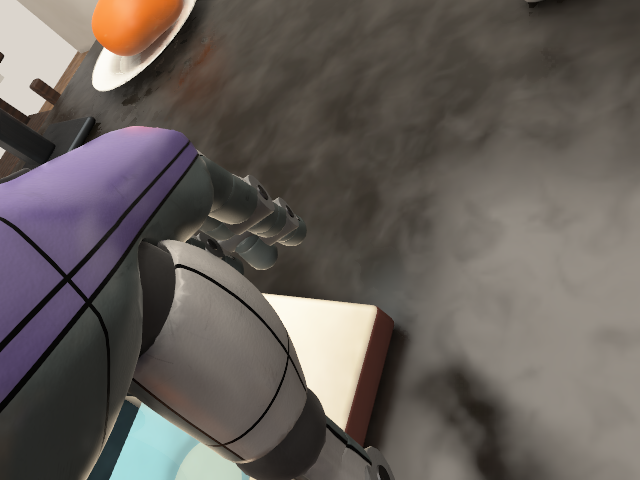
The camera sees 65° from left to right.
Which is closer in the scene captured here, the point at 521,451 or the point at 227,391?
the point at 227,391

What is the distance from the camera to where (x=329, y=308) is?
28.7 centimetres

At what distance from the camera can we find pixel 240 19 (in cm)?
59.6

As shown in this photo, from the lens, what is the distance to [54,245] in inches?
2.72

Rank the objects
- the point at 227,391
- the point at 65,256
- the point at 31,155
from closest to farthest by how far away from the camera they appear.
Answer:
the point at 65,256 < the point at 227,391 < the point at 31,155

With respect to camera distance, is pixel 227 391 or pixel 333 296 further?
pixel 333 296

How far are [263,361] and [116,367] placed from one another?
0.099 ft

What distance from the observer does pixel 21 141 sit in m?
0.664

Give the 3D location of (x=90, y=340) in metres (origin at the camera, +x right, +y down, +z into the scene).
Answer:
(-0.030, 0.013, 0.066)

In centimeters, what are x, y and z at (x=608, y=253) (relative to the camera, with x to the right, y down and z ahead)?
(13.8, 0.6, 24.2)

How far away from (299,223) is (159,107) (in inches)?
18.06

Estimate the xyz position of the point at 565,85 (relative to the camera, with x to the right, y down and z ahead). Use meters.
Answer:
(0.146, -0.092, 0.300)

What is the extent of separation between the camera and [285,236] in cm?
20.7

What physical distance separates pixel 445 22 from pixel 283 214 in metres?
0.273

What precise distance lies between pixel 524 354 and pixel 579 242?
0.063 m

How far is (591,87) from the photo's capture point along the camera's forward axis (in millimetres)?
290

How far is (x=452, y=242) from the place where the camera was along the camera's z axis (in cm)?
29.2

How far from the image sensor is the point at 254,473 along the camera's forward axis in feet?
0.351

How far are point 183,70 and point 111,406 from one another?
1.991ft

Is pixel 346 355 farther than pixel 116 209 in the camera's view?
Yes

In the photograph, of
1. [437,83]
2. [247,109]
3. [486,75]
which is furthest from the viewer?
[247,109]

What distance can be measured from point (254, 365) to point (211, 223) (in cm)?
11.2

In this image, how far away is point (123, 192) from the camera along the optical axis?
0.091 meters
